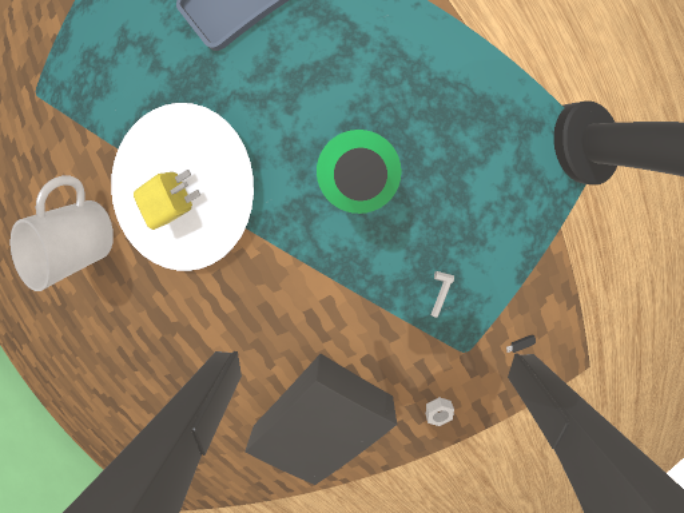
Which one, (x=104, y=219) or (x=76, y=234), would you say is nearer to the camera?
(x=76, y=234)

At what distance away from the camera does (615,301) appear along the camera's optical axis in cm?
113.7

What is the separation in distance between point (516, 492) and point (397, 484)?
929mm

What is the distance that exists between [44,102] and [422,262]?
1.691 ft

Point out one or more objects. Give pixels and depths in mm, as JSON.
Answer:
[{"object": "nut", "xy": [440, 416], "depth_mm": 369}, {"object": "charger", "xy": [164, 198], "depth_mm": 256}, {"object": "mug", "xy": [60, 238], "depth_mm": 231}, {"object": "box", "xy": [322, 422], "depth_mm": 319}, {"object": "hex key", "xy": [444, 290], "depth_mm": 315}, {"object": "plug", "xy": [521, 344], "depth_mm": 335}]

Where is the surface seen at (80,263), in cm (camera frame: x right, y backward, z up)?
(-27.8, -26.8, -0.8)

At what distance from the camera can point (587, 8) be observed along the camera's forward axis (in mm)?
768

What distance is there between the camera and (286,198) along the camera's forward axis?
299 mm

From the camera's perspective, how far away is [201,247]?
0.304 meters

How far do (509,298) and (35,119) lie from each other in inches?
25.28

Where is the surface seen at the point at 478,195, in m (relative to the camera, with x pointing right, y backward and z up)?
(0.133, -0.293, 0.059)

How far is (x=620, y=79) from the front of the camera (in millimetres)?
848

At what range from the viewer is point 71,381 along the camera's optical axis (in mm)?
396

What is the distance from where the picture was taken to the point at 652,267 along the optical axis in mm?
1082

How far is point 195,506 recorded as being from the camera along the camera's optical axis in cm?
48.6

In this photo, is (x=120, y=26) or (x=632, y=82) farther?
(x=632, y=82)

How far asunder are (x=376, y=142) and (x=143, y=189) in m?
0.210

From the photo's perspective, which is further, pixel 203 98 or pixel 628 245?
pixel 628 245
